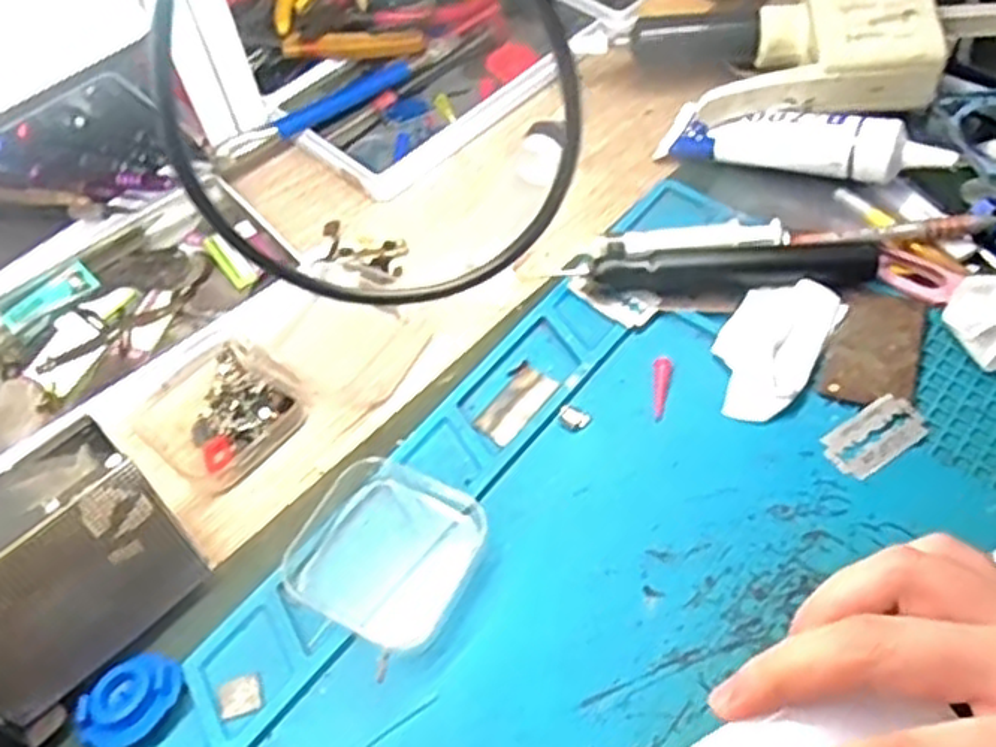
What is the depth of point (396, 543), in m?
0.33
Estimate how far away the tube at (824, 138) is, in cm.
42.8
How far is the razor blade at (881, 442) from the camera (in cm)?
35.5
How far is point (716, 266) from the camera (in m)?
0.39
